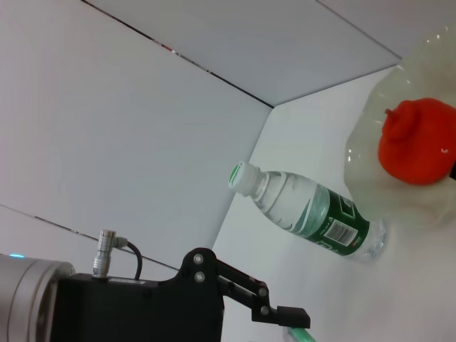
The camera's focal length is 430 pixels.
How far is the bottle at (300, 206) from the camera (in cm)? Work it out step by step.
True span ≈ 18.2 cm
Endpoints: (232, 172), (383, 247)
Span in the image = √((383 − 232)² + (247 − 172)²) = 169 px
Distance = focal length × true span / span in the image = 430 × 18.2 / 169 = 46.3 cm
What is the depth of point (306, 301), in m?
0.54
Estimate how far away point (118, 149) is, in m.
0.85
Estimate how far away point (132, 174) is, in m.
0.86
